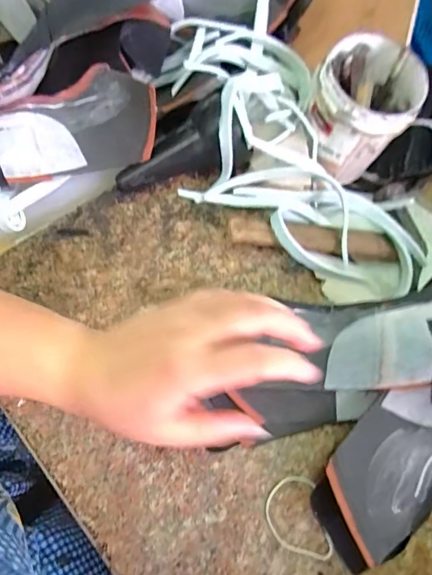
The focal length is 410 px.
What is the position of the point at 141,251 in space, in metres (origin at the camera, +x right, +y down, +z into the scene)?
(-0.071, -0.033, 0.394)

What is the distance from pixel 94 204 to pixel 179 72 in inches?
6.06

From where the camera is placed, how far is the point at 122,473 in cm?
30.3

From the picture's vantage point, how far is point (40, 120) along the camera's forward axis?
1.291 ft

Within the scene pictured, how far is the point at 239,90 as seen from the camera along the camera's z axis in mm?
388

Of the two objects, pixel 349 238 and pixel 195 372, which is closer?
pixel 195 372

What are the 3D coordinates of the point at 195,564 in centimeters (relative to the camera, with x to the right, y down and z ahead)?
(-1.5, 19.9, 28.1)

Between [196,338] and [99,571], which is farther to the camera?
[99,571]

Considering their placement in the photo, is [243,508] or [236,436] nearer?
[236,436]

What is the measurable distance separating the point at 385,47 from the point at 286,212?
172mm

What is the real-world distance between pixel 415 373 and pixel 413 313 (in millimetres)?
46

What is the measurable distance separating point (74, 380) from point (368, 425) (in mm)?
219

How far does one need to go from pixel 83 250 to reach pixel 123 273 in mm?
46

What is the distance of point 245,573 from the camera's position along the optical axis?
0.282 metres

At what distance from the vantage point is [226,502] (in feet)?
0.990

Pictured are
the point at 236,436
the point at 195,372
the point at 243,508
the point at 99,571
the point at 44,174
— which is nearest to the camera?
the point at 195,372

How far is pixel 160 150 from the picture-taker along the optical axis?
413 millimetres

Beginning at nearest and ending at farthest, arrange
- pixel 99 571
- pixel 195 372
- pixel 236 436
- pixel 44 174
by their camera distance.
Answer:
pixel 195 372 < pixel 236 436 < pixel 99 571 < pixel 44 174

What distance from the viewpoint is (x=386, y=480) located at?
0.986 ft

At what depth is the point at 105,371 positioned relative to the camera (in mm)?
222

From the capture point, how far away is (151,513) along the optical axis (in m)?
0.293

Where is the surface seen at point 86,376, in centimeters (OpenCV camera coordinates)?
(-7.2, 5.0, 22.3)

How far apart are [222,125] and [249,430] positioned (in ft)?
0.885
